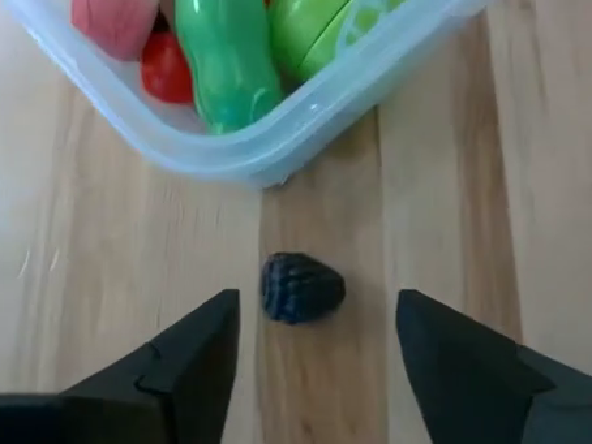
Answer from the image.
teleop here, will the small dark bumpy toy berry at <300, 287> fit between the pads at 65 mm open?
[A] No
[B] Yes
B
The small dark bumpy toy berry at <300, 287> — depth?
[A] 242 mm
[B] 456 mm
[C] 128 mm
C
